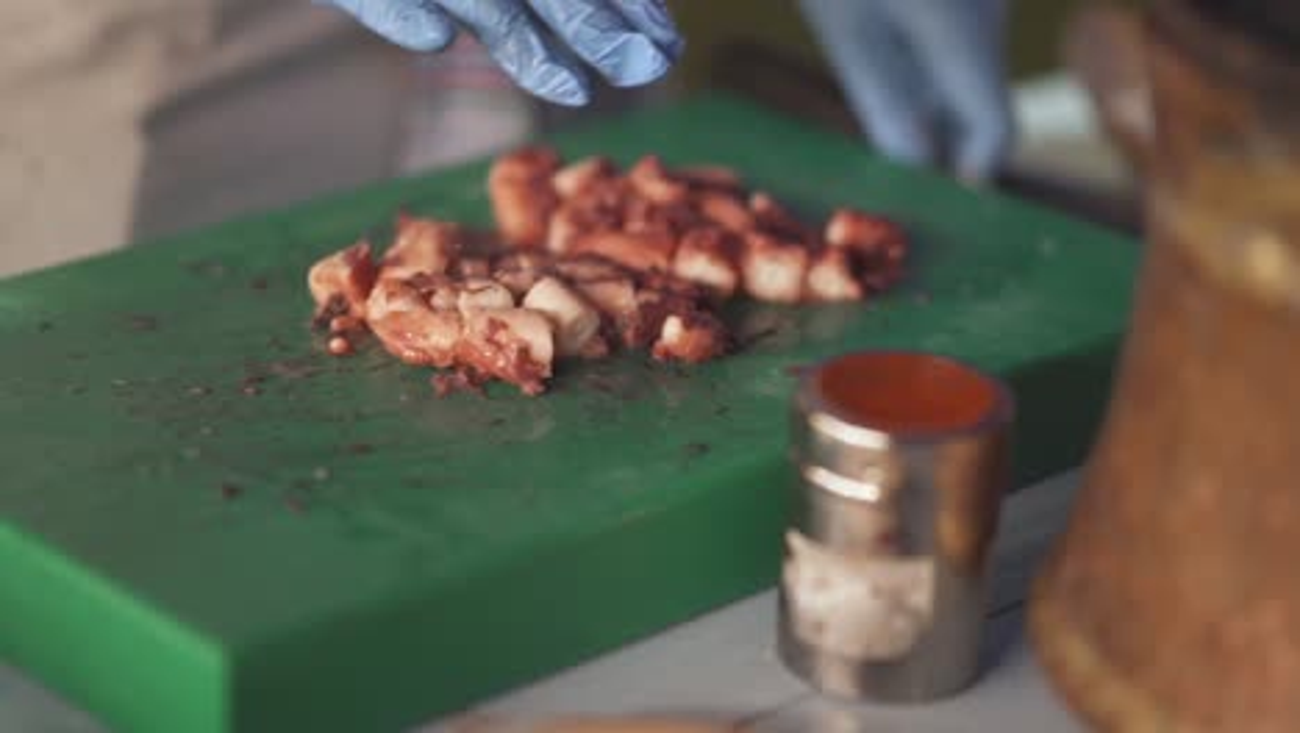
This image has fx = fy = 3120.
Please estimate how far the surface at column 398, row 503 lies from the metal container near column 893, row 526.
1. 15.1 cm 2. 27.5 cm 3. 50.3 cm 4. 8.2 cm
1. 15.1 cm

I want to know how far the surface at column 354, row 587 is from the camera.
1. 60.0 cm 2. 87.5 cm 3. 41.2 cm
2. 87.5 cm

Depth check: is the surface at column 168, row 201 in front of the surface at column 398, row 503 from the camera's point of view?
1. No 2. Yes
1. No

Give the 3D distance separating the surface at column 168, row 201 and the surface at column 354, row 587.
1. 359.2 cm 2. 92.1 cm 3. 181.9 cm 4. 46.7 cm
4. 46.7 cm

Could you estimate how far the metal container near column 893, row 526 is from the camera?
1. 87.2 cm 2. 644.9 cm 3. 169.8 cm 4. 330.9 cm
1. 87.2 cm

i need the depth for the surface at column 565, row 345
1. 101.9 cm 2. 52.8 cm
1. 101.9 cm

